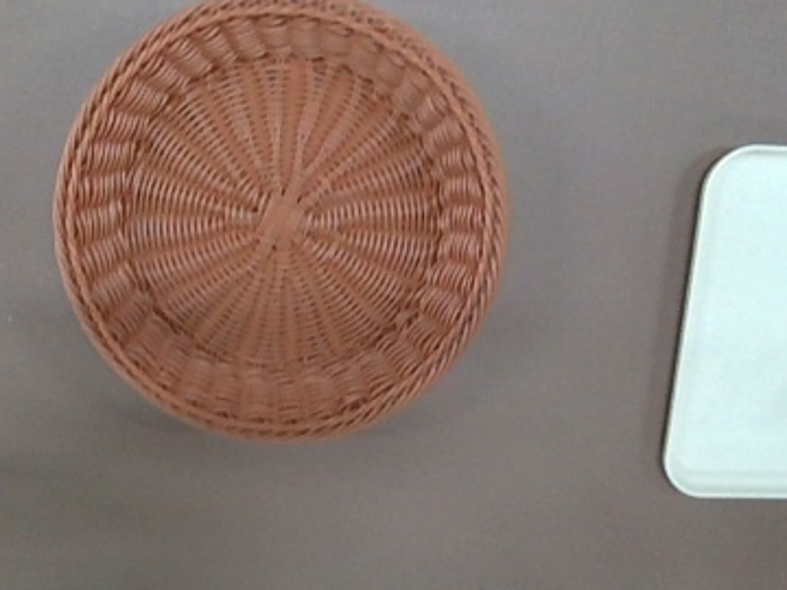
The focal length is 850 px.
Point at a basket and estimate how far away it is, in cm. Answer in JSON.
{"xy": [278, 202], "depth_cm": 58.5}
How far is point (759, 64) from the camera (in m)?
0.584
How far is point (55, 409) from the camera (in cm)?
63.4
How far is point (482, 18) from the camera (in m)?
0.573
